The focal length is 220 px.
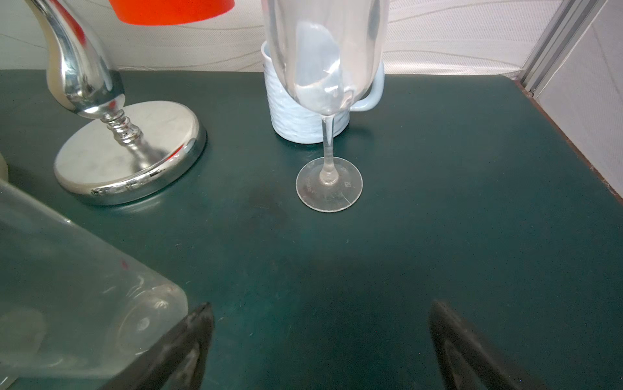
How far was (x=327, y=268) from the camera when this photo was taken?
18.3cm

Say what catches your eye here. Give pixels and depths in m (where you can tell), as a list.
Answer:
- clear wine glass (329, 182)
- tall jar (84, 304): 0.170 m

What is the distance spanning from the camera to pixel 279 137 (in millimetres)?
288

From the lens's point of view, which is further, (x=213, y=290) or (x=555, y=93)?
(x=555, y=93)

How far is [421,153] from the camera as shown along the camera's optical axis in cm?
26.5

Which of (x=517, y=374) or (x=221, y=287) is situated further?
(x=221, y=287)

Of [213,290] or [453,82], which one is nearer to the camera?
[213,290]

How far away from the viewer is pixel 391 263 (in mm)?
184

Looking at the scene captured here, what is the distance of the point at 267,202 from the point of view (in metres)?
0.225

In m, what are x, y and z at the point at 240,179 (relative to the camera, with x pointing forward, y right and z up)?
(0.245, -0.088, 0.011)

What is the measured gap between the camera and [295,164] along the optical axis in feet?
0.846

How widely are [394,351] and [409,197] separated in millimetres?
129

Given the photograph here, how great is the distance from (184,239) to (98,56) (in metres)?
0.171

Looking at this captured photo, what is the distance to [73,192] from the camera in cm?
22.6

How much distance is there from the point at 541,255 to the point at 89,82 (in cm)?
41.8

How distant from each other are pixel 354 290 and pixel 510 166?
0.228 m

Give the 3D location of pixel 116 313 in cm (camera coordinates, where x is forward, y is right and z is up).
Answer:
(16.5, -15.4, -8.7)

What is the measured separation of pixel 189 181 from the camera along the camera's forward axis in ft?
0.805
